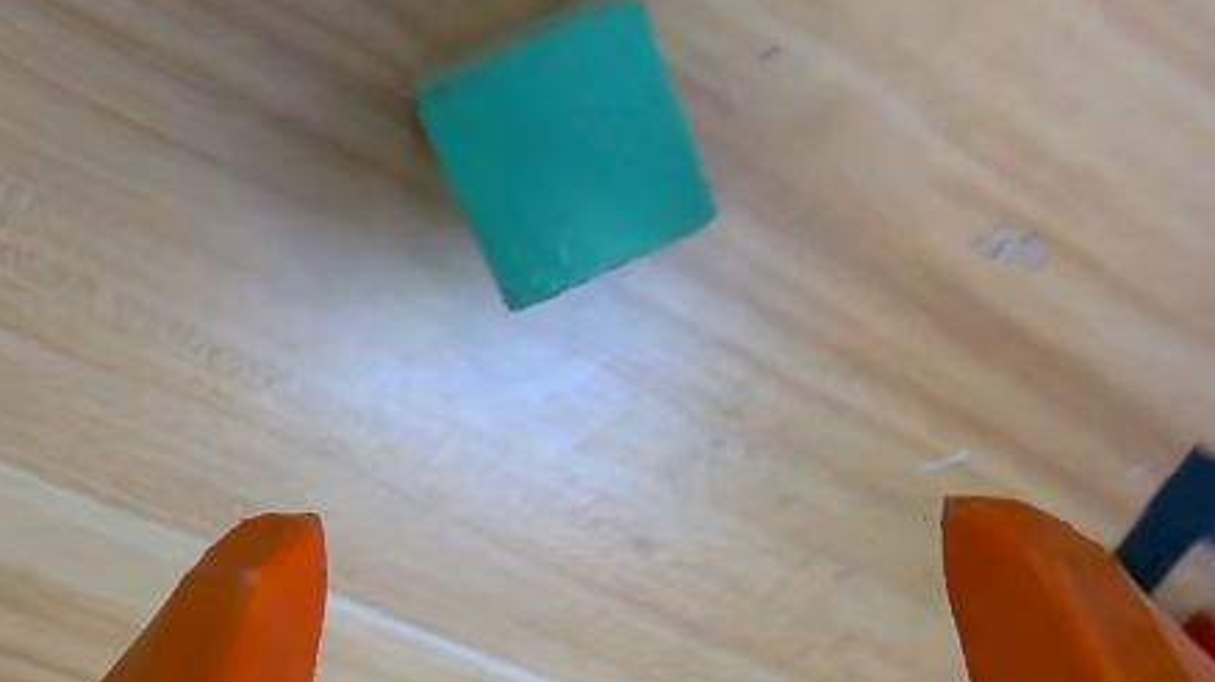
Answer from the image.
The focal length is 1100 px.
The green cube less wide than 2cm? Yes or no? no
